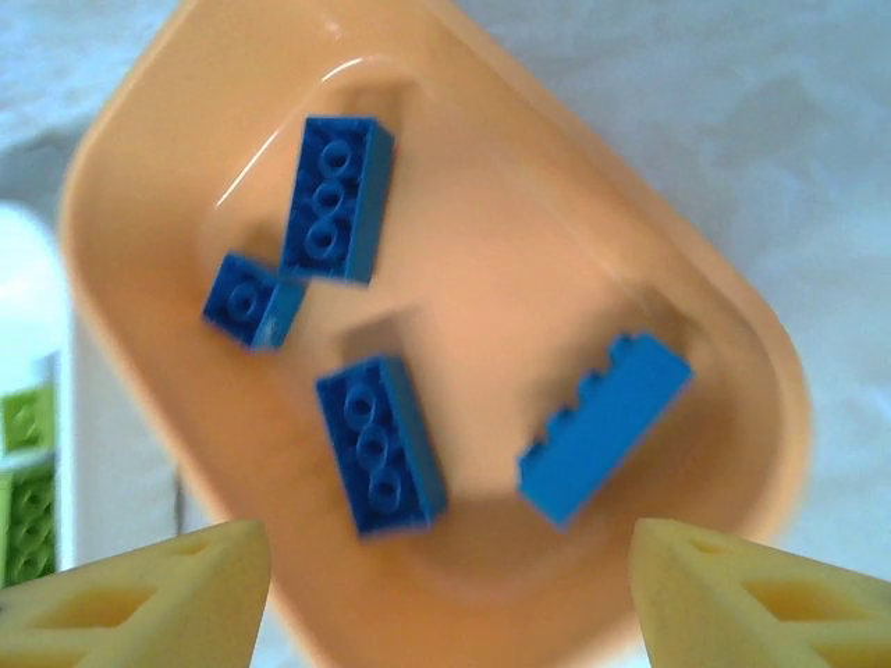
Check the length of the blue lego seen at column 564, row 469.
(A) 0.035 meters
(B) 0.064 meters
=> B
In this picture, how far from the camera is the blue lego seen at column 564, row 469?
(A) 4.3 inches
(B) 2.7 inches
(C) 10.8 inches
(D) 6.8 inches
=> D
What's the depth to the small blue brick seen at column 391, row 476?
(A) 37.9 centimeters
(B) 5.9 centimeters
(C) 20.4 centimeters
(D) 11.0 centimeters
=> C
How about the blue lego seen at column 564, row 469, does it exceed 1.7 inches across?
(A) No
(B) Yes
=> A
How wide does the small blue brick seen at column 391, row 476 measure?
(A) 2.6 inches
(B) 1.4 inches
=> B
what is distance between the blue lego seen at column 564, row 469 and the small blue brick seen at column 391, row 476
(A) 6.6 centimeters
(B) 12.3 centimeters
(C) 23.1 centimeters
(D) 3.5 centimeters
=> A
